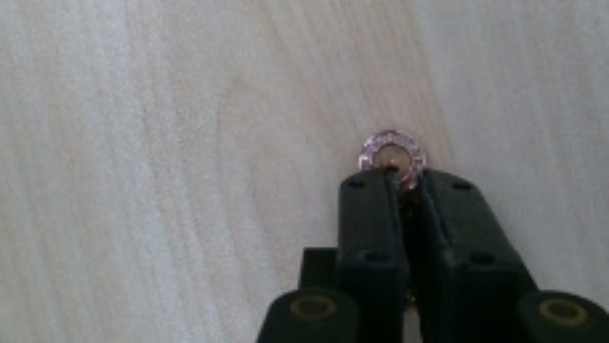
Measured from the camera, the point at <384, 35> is 10.9 cm away.
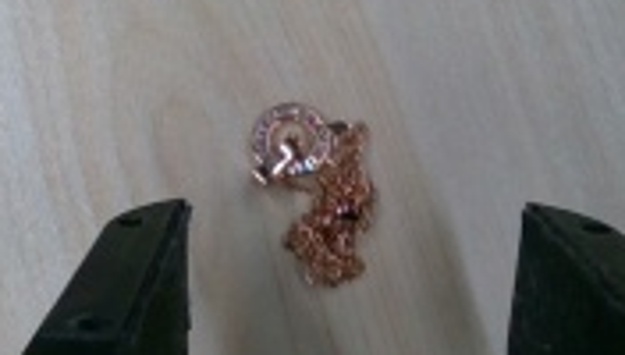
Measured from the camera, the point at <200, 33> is 12.5 cm away.
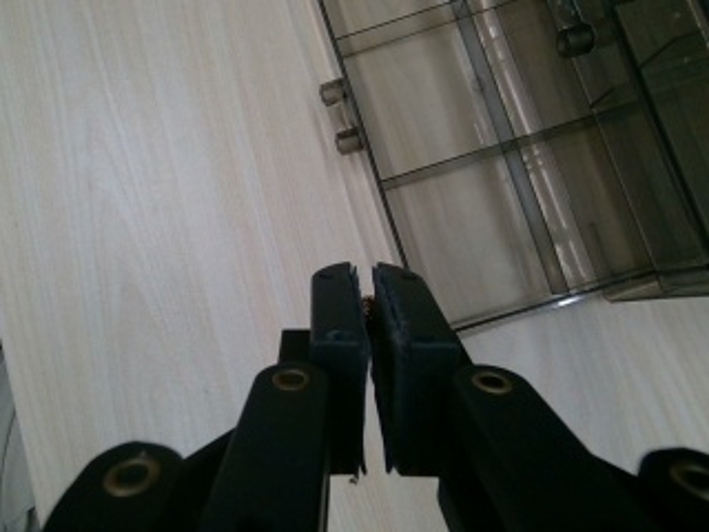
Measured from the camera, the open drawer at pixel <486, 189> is 24.0 cm away.
